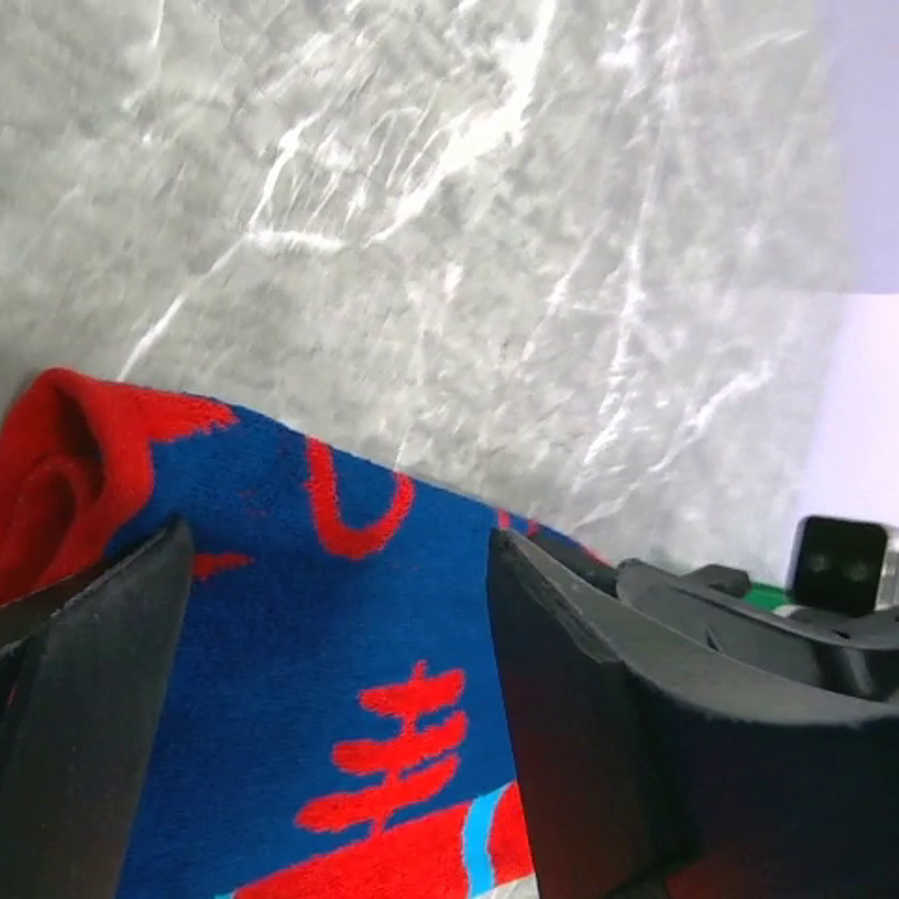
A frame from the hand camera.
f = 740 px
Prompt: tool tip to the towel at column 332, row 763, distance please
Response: Approx. 7 centimeters.

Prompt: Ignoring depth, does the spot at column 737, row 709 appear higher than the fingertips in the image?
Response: No.

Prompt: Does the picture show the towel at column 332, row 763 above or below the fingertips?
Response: Below.

